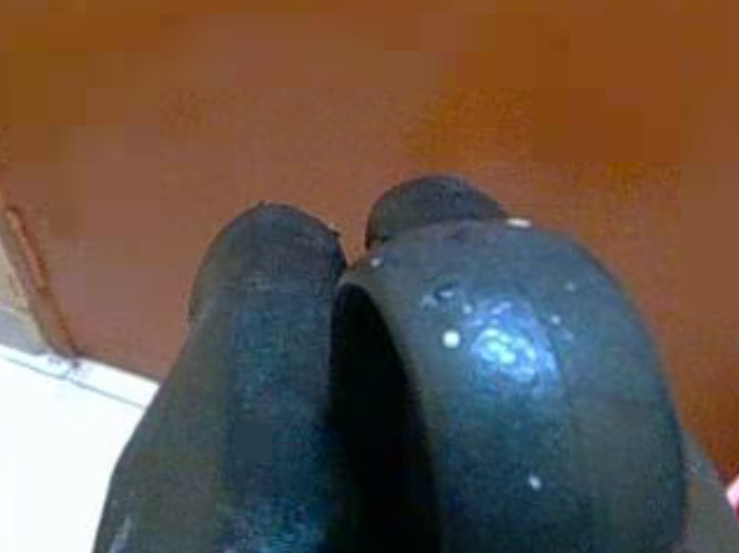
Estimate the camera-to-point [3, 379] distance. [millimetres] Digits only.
1099

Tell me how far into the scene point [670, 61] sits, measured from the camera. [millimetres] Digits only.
518

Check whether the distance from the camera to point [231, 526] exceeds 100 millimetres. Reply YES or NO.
NO.

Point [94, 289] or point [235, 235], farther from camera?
point [94, 289]

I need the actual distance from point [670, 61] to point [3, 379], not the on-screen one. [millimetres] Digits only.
867

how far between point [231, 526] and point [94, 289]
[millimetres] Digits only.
962

